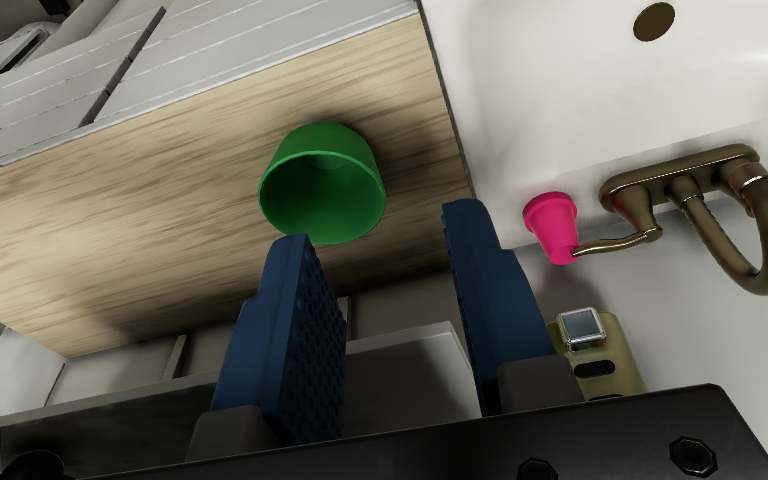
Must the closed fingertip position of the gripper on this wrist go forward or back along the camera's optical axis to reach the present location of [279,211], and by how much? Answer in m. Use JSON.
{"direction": "forward", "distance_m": 0.322}

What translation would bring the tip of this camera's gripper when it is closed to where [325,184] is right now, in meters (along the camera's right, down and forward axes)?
(-0.063, -0.067, 0.366)

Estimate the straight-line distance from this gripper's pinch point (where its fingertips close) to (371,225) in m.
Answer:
0.32

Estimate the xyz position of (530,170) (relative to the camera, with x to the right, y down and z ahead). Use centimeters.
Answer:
(16.9, -8.0, 54.0)

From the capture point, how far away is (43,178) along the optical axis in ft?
1.65

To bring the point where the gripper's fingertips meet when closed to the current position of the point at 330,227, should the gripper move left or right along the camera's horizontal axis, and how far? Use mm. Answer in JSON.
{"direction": "left", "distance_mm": 56}

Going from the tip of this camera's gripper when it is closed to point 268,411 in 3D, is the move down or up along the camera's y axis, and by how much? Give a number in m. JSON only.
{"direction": "down", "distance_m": 0.021}

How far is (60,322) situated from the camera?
70.5 cm

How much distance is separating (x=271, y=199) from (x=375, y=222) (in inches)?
3.96

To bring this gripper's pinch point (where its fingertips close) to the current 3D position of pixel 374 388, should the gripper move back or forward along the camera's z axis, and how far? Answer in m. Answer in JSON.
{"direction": "forward", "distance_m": 0.266}

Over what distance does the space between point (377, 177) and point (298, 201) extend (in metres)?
0.11

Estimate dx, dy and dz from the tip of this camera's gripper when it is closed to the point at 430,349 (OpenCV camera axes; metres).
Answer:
(0.033, 0.073, 0.220)

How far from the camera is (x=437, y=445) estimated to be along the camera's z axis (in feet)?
0.20

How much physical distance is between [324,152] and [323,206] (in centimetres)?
11.1

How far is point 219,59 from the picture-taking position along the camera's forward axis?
1.553 feet

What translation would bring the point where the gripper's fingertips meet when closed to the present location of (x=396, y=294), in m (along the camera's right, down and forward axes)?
(0.016, 0.066, 0.513)

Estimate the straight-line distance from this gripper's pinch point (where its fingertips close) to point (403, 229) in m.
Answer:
0.45

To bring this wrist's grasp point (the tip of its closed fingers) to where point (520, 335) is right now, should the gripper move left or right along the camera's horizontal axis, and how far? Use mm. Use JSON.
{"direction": "right", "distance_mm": 22}

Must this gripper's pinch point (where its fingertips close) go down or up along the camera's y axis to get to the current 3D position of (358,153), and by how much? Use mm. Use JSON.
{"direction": "up", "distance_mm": 83}

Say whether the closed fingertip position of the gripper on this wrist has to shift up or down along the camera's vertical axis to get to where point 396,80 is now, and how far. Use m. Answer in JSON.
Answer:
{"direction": "up", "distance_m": 0.155}
